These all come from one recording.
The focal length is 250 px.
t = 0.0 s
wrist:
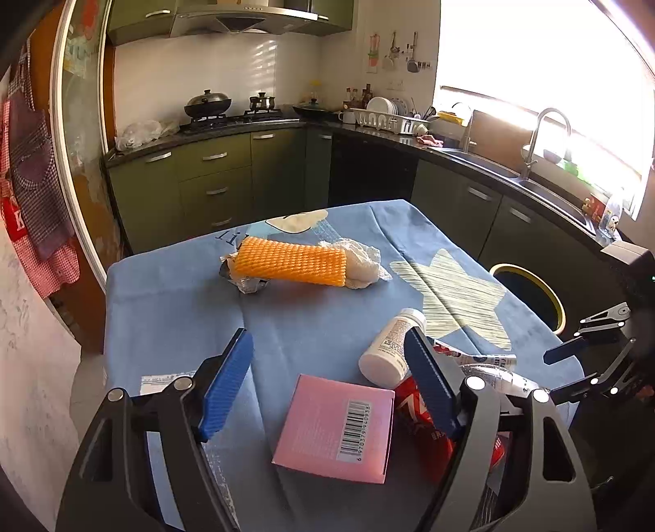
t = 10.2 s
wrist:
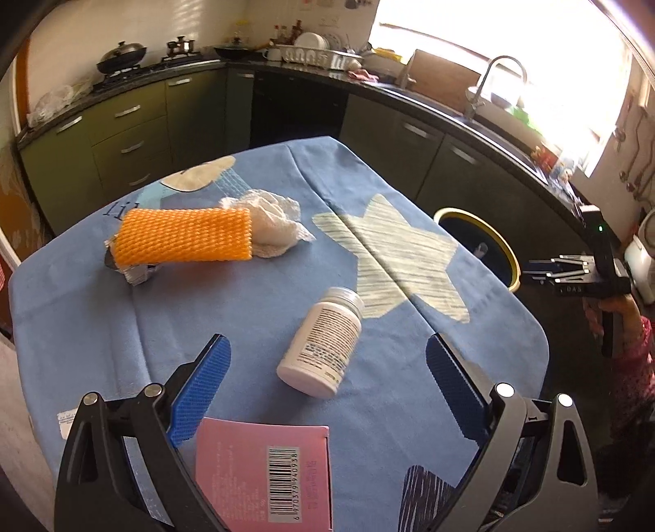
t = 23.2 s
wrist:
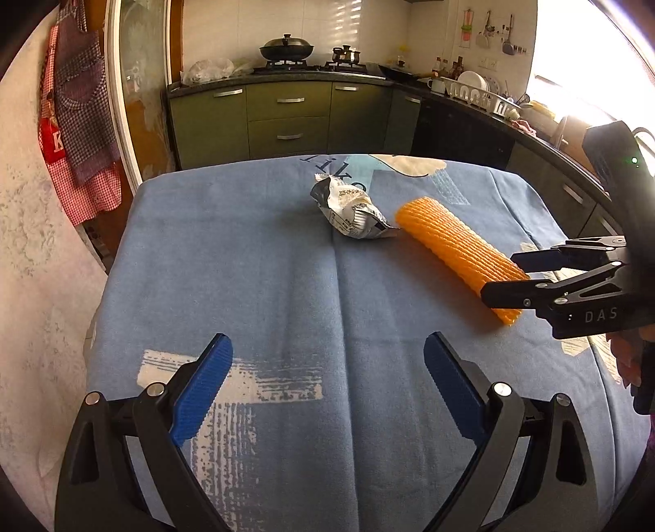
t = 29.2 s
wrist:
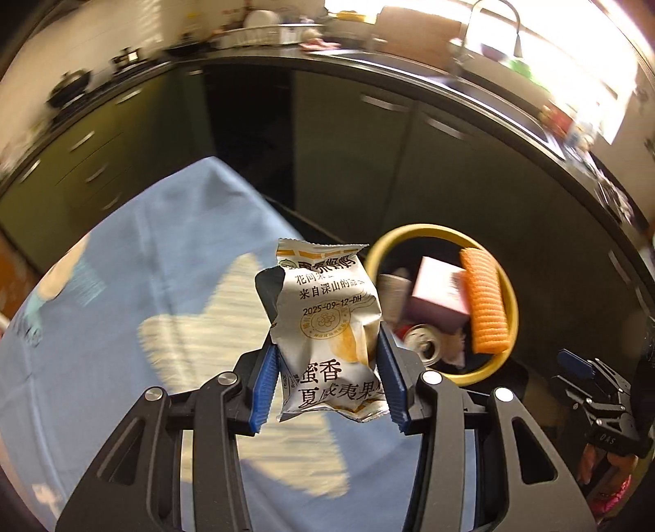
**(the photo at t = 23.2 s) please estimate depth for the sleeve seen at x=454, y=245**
184 millimeters

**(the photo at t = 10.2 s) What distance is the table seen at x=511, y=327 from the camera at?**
268 millimeters

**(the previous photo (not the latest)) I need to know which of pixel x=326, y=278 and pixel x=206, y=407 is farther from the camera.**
pixel x=326, y=278

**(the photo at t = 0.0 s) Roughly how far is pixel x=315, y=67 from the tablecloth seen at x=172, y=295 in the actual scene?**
2284 millimeters

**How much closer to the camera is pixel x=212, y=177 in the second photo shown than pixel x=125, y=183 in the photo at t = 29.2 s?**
733 millimeters

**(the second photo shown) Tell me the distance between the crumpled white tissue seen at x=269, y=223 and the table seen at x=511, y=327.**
338 millimeters

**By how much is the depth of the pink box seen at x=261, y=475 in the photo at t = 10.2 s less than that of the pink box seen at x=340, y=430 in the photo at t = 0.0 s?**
51 millimeters

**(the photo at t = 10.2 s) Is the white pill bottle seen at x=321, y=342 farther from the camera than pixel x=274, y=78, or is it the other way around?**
pixel x=274, y=78

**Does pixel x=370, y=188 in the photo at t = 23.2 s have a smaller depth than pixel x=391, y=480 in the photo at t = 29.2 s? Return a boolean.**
false

